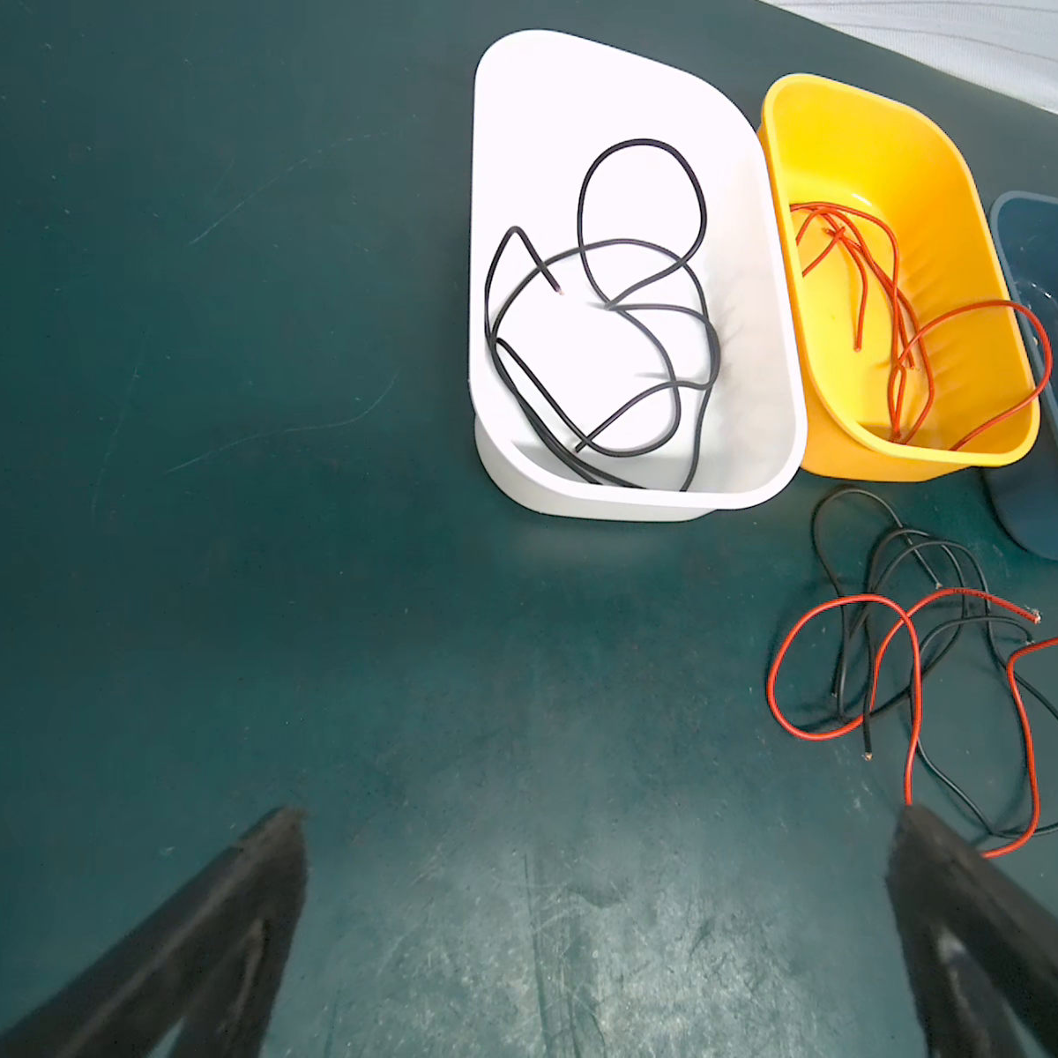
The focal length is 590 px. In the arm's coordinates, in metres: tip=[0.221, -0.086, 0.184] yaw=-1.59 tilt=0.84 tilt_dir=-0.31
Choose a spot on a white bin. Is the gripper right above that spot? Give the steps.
White bin: at (565, 97)
Spot straight below the gripper: (460, 775)
Error right in the picture ≈ 0.033 m
Error up in the picture ≈ 0.334 m
Picture right, in the arm's axes = (cos(yaw), sin(yaw)) = (cos(-1.59), sin(-1.59)) = (-0.019, -1.000)
Picture up, in the arm's axes = (-sin(yaw), cos(yaw)) = (1.000, -0.019)
Move = error right × picture right + error up × picture up = 0.033 × (-0.019, -1.000) + 0.334 × (1.000, -0.019) = (0.333, -0.039) m
Target = tip + move = (0.221, -0.086) + (0.333, -0.039) = (0.554, -0.125) m
Distance to move = √(0.333² + (-0.039)²) = 0.335 m
Lined up (within 0.02 m)? 0.335 ≥ 0.02, so no
